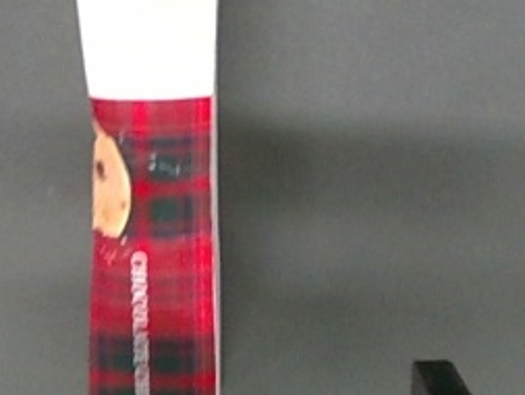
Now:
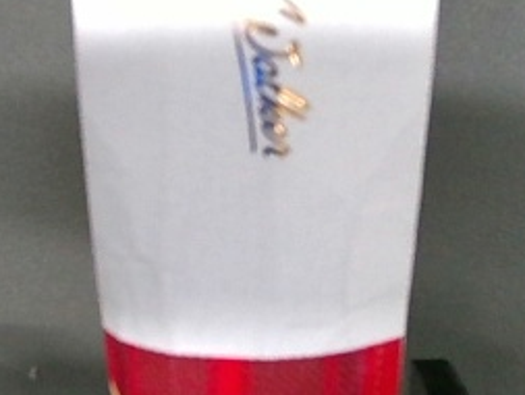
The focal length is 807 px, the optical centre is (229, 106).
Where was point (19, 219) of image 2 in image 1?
[45, 89]
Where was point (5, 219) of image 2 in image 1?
[37, 89]
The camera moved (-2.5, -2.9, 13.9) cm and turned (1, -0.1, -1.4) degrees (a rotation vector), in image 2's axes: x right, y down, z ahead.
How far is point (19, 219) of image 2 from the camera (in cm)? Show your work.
Match in image 1: (45, 89)
Lens distortion: small
Without the rotation = (45, 89) rotated by (-1, 0.1, 1.4) degrees = (47, 99)
Disparity in y = 99 − 219 = -120 px
Pixels from centre = 99 − 106 = -7 px
Depth = (focal length × move down − pixels from centre × move ahead) / disparity = (807 × (-2.9) − (-7) × 13.9) / (-120) = (-2340.3 − (-97.3)) / (-120) = -2243 / (-120) = 18.7 cm
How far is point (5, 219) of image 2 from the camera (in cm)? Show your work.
Match in image 1: (37, 89)
Lens distortion: small
Without the rotation = (37, 89) rotated by (-1, 0.1, 1.4) degrees = (39, 98)
Disparity in y = 98 − 219 = -121 px
Pixels from centre = 98 − 106 = -8 px
Depth = (focal length × move down − pixels from centre × move ahead) / disparity = (807 × (-2.9) − (-8) × 13.9) / (-121) = (-2340.3 − (-111.2)) / (-121) = -2229.1 / (-121) = 18.4 cm
